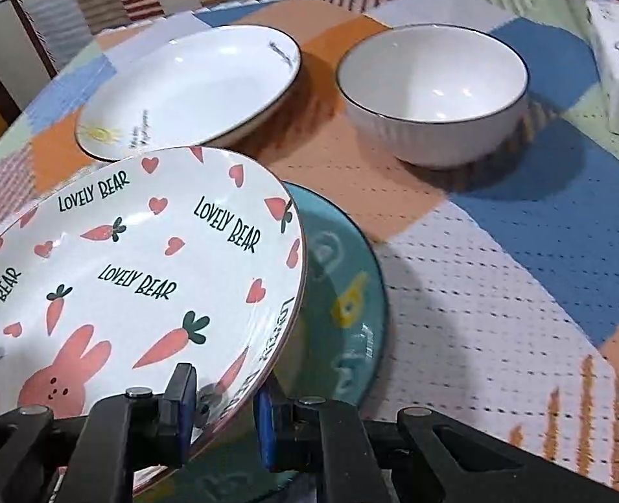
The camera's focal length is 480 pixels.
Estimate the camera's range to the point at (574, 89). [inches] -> It's about 12.8 inches away.
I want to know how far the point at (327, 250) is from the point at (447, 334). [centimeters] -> 7.1 centimeters or so.
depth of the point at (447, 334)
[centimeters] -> 22.9 centimeters.
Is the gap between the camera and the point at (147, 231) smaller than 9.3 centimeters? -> No
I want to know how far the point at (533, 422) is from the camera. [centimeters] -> That's 18.9 centimeters.
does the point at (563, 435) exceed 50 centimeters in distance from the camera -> No
